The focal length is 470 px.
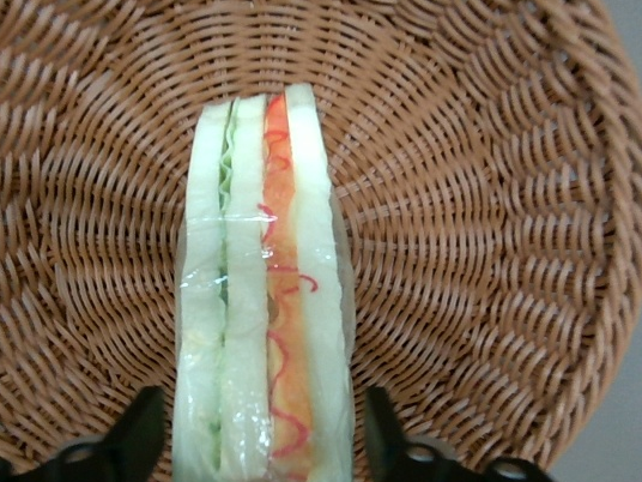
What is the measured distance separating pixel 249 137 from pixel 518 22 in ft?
0.345

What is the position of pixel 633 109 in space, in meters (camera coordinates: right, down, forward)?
(0.108, -0.045, 0.167)

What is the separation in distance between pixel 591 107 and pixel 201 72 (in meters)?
0.156

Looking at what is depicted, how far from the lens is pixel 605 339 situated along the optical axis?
17.9cm

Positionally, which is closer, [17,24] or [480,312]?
[17,24]

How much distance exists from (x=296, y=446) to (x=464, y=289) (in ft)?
0.429

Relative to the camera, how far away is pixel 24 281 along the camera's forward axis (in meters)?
0.213

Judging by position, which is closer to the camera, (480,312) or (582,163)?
(582,163)

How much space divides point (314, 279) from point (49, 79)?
150 millimetres

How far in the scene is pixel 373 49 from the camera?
0.203 m

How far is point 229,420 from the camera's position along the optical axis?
0.119 m

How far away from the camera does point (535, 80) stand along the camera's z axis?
0.593ft

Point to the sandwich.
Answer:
(262, 321)

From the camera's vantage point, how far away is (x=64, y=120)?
208 millimetres

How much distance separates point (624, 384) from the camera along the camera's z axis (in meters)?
0.251

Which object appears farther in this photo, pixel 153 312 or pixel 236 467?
pixel 153 312

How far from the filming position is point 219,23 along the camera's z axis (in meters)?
0.201

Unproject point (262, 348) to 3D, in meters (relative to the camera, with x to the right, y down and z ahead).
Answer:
(-0.016, 0.030, 0.128)
